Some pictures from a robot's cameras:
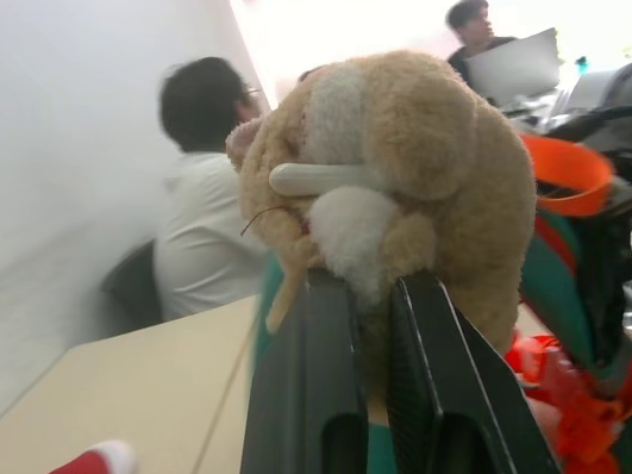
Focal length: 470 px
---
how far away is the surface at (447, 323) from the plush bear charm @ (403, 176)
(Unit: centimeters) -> 3.4 cm.
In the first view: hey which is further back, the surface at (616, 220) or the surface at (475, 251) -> The surface at (616, 220).
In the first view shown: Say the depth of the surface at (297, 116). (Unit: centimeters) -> 10.9 cm.
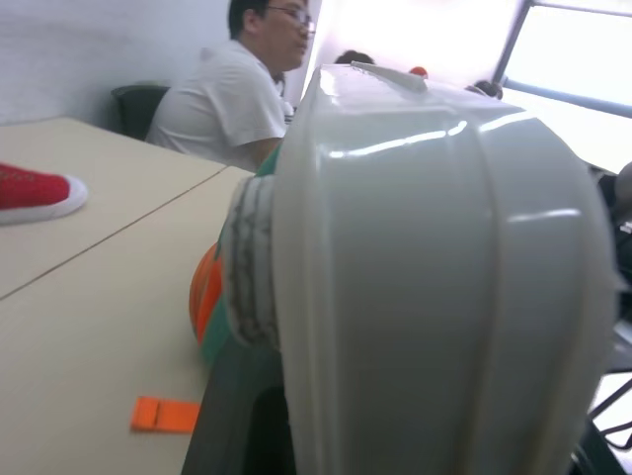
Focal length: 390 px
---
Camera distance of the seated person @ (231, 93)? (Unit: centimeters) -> 95.4 cm.
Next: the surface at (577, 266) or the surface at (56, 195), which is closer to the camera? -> The surface at (577, 266).
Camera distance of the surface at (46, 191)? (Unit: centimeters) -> 44.7 cm.
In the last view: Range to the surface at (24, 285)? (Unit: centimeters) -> 33.7 cm.
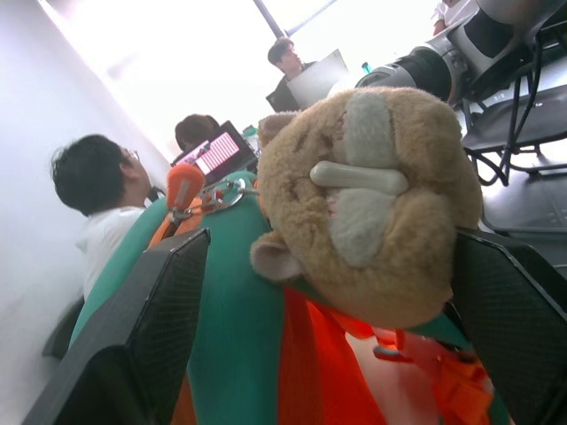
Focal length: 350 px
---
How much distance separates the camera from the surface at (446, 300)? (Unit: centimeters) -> 9.5 cm.
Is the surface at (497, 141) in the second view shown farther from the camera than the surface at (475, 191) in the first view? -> No.
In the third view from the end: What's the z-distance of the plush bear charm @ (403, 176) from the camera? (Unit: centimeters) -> 9.4 cm.
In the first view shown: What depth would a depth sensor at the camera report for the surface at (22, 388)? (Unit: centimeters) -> 73.7 cm.
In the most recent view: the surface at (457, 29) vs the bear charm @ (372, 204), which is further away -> The surface at (457, 29).
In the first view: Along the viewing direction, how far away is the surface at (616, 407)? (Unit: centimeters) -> 25.1 cm.
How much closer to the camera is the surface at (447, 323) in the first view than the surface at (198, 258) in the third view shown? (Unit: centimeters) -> 2.6 cm.
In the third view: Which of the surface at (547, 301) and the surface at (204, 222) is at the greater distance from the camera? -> The surface at (204, 222).
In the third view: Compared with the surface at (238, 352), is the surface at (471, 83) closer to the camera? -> No.
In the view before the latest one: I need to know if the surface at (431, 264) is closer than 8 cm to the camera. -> Yes.
